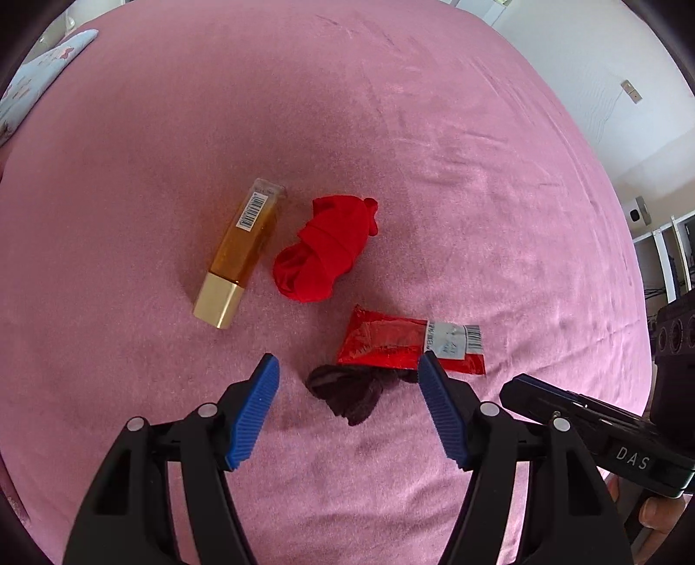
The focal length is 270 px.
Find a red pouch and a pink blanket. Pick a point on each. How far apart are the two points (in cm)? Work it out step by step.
Red pouch: at (377, 340), depth ≈ 18.3 cm
Pink blanket: at (404, 104), depth ≈ 28.2 cm
Difference across the image ≈ 28.2 cm
Depth difference = 28.2 - 18.3 = 9.9 cm
Total distance = √(difference across the image² + depth difference²) = √(28.2² + 9.9²) = 29.9 cm
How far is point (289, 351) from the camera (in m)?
0.198
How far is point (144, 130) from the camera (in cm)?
19.5
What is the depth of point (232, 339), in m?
0.191
